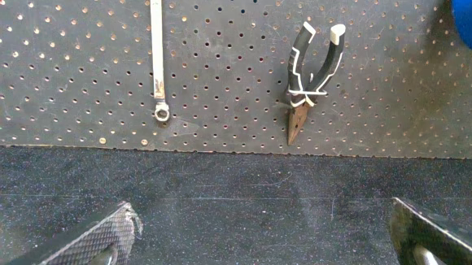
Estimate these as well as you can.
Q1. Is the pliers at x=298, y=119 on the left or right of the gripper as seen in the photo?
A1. right

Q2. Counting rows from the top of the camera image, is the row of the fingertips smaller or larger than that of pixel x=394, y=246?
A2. smaller

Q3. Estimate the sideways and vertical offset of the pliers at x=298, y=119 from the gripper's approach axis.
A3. right 1.6 inches; down 3.1 inches

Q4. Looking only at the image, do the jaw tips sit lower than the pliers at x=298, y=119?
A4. yes

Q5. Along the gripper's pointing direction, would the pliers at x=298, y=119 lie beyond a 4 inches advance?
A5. yes

